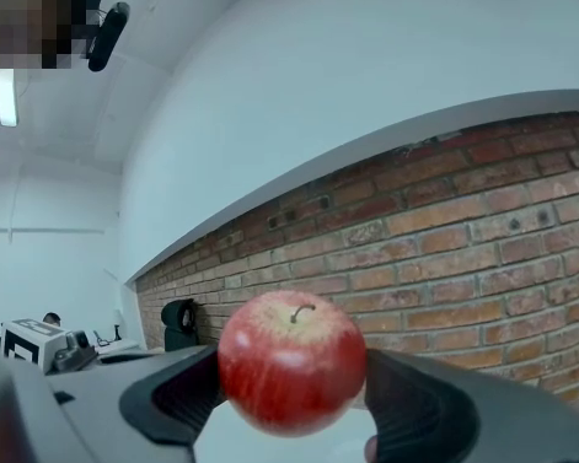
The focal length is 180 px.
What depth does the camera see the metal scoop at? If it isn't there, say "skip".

skip

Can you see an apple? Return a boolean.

True

